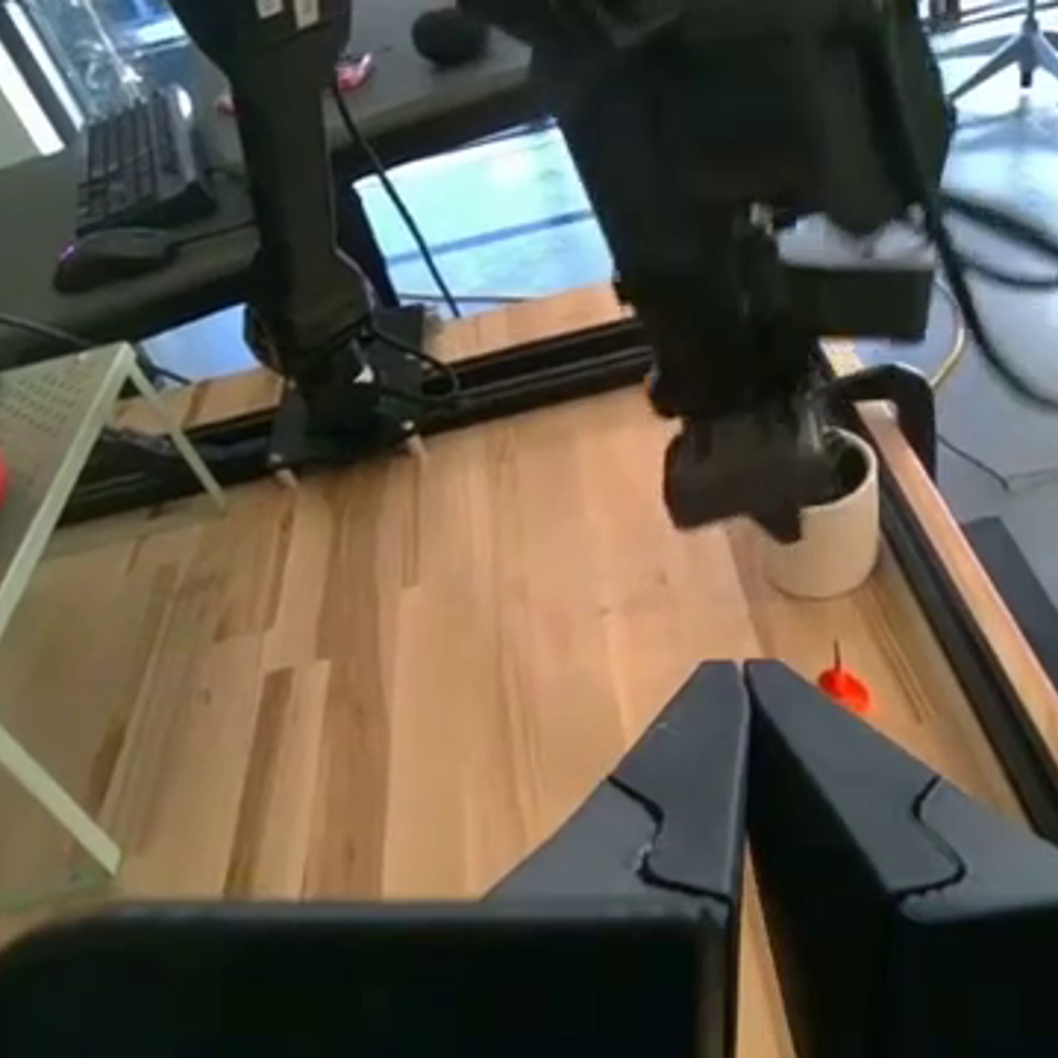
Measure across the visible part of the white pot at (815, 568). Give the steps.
True size ≈ 9.1 cm
Opposite edges: (789, 591), (874, 468)
Size in the image = √((874 − 789)² + (591 − 468)²) = 150 px
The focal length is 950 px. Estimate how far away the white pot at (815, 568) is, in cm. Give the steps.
Depth = focal length × true size / size in the image = 950 × 9.1 / 150 = 57.6 cm
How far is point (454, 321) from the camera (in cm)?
91.3
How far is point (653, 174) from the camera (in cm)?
31.1
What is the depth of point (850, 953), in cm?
6.6
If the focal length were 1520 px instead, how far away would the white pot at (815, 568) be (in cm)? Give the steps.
Depth = focal length × true size / size in the image = 1520 × 9.1 / 150 = 92.2 cm
